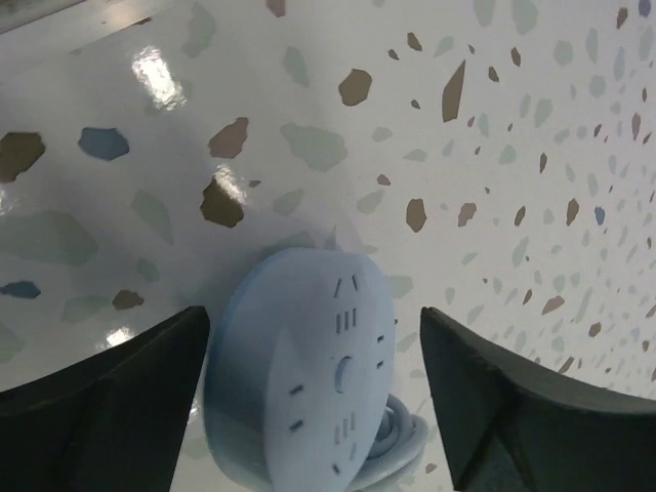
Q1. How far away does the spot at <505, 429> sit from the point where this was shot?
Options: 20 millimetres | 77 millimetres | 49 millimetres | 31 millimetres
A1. 77 millimetres

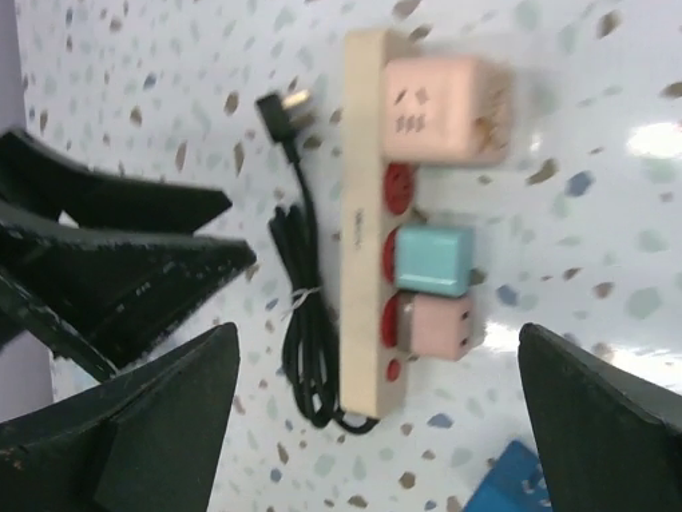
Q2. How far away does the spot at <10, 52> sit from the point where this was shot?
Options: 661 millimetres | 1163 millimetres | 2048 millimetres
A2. 661 millimetres

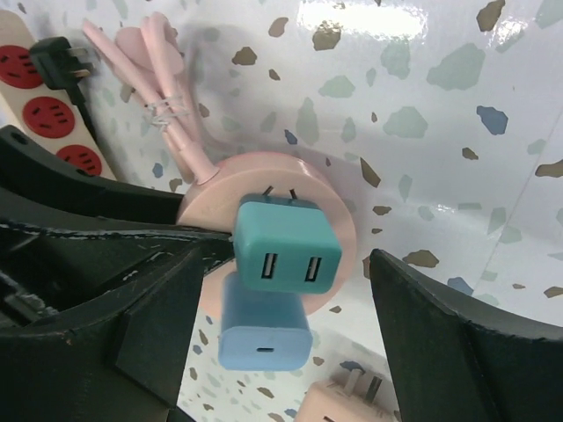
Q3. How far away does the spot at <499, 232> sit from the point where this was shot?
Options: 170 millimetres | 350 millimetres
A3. 170 millimetres

